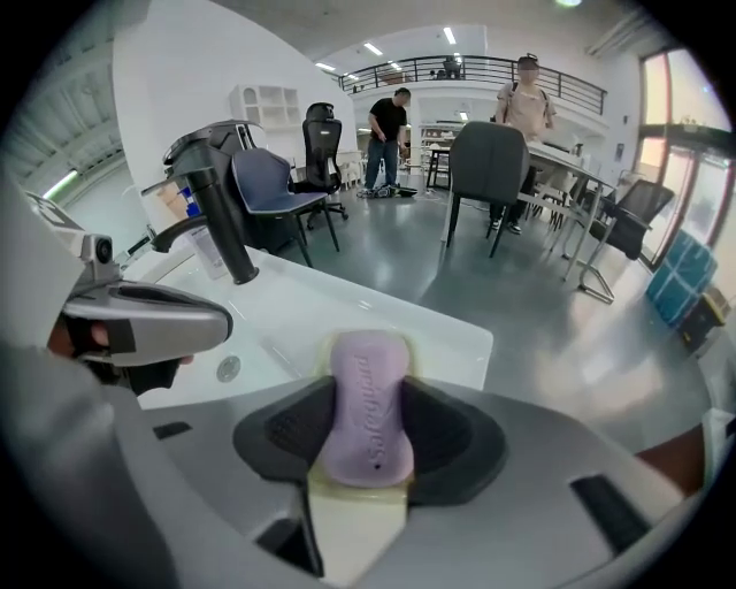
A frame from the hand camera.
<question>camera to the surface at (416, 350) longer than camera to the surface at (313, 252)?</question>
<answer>no</answer>
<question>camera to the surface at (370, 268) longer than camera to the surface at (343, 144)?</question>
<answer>no</answer>
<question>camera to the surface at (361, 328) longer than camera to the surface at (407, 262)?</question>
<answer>no</answer>
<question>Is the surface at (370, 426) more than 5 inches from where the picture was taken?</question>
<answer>no</answer>
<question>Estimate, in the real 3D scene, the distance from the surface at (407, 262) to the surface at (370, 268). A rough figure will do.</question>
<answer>9 inches</answer>
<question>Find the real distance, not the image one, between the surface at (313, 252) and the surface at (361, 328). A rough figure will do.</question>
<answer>47 inches</answer>
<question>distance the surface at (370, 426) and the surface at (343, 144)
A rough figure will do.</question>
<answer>153 inches</answer>
